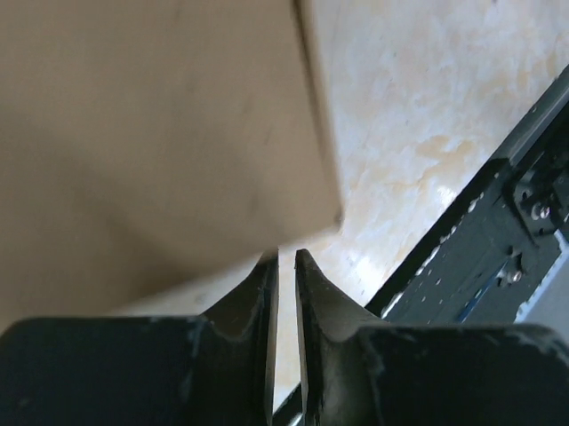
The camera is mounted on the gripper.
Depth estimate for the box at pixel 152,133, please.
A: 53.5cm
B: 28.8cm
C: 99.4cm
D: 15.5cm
D: 15.5cm
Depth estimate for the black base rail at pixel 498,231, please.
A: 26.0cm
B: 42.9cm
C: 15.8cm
A: 26.0cm
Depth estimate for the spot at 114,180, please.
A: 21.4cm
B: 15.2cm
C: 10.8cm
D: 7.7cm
B: 15.2cm
